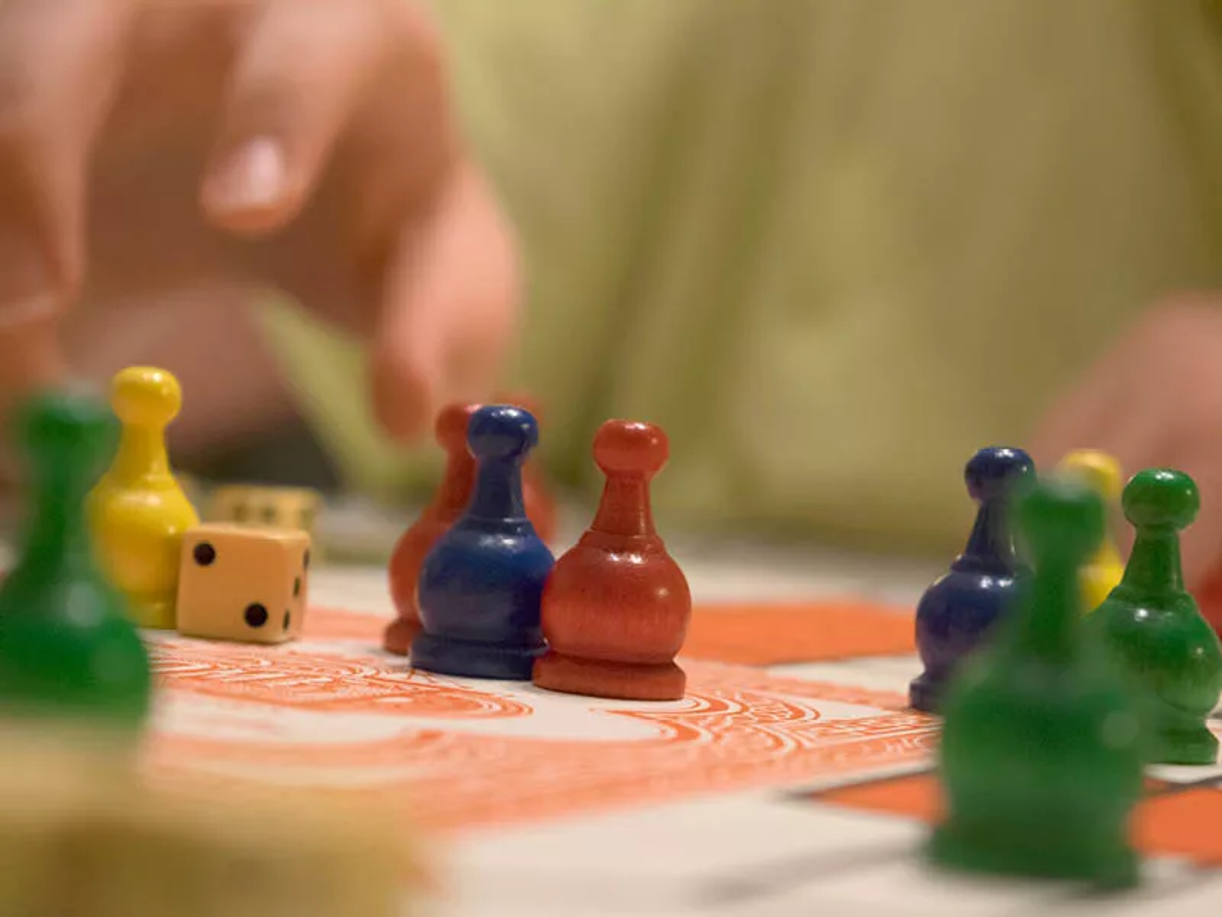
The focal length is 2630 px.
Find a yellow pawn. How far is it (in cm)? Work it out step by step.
Position in the image: (144, 499)
Edge pixels: (141, 367), (144, 624)
Span in the image = √((144 - 141)² + (624 - 367)²) = 257 px
Physical span ≈ 2.7 cm
Distance from the camera = focal length · physical span / span in the image = 2630 · 2.7 / 257 = 27.6 cm
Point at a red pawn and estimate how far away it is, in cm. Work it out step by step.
Position in the image: (617, 586)
Edge pixels: (608, 696), (633, 424)
Span in the image = √((633 - 608)² + (696 - 424)²) = 273 px
Physical span ≈ 2.6 cm
Distance from the camera = focal length · physical span / span in the image = 2630 · 2.6 / 273 = 25.0 cm
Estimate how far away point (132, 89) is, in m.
0.37
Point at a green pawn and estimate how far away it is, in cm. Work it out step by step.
Position in the image: (1044, 725)
Edge pixels: (1034, 874), (1059, 483)
Span in the image = √((1059 - 1034)² + (874 - 483)²) = 392 px
Physical span ≈ 2.9 cm
Distance from the camera = focal length · physical span / span in the image = 2630 · 2.9 / 392 = 19.5 cm
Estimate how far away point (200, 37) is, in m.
0.37
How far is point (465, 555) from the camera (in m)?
0.26
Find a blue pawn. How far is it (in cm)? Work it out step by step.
Position in the image: (488, 564)
Edge pixels: (472, 674), (509, 408)
Span in the image = √((509 - 472)² + (674 - 408)²) = 269 px
Physical span ≈ 2.6 cm
Distance from the camera = focal length · physical span / span in the image = 2630 · 2.6 / 269 = 25.4 cm
